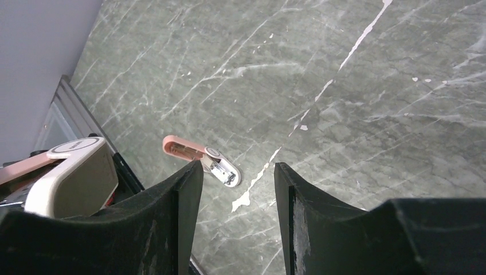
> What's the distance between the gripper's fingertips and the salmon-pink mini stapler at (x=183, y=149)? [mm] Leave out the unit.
198
